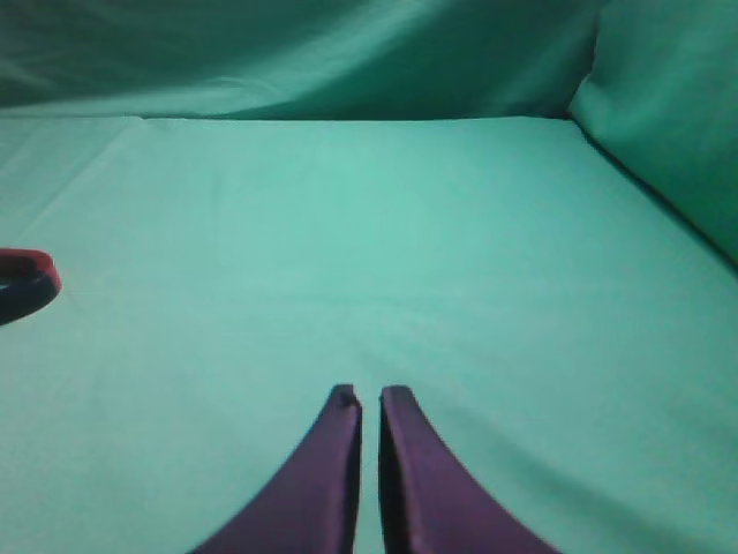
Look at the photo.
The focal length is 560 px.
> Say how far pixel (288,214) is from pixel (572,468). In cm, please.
About 28 cm.
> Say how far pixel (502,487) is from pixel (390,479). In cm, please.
About 19 cm.
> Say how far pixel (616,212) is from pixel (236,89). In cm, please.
About 41 cm.
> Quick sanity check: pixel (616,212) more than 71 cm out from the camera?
Nope.
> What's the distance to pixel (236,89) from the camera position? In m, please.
About 0.62 m.
